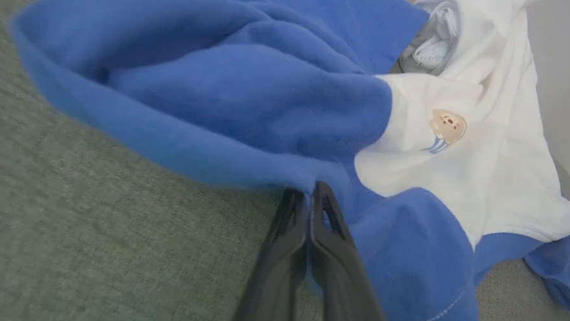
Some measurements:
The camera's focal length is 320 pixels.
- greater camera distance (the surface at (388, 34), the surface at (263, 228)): The surface at (388, 34)
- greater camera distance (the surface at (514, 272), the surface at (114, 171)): The surface at (514, 272)
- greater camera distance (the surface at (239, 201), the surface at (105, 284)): The surface at (239, 201)
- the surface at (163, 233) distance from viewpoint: 0.13 m
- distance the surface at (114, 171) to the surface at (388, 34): 0.16 m
